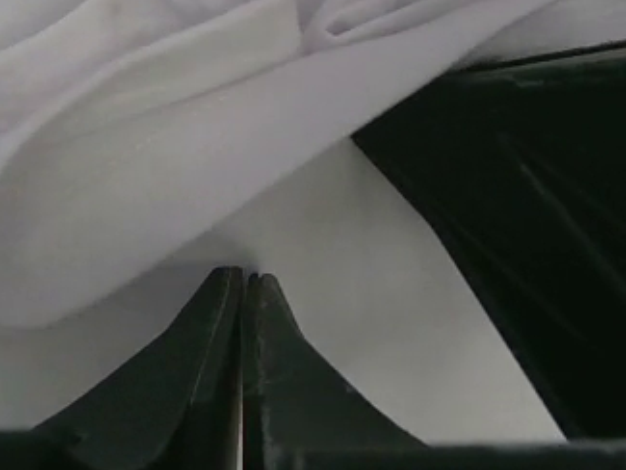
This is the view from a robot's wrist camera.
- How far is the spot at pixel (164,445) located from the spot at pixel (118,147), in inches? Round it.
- 3 inches
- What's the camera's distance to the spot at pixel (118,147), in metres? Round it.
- 0.14 metres
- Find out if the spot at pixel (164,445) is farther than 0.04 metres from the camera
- yes
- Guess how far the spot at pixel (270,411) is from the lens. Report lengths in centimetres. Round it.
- 8 centimetres
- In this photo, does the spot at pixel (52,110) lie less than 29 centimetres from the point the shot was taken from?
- yes
